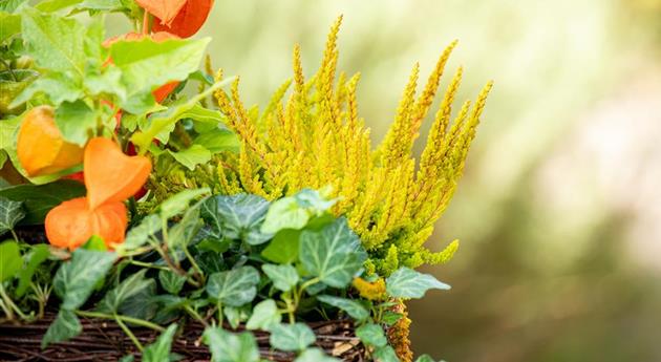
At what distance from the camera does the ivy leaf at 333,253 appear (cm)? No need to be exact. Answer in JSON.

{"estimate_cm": 65}

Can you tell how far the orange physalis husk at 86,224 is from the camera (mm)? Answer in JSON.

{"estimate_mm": 665}

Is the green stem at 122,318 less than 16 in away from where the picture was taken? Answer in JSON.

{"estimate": false}

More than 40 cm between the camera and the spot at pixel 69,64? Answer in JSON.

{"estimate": true}

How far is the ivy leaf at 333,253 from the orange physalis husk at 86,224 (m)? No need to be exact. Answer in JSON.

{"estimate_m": 0.14}

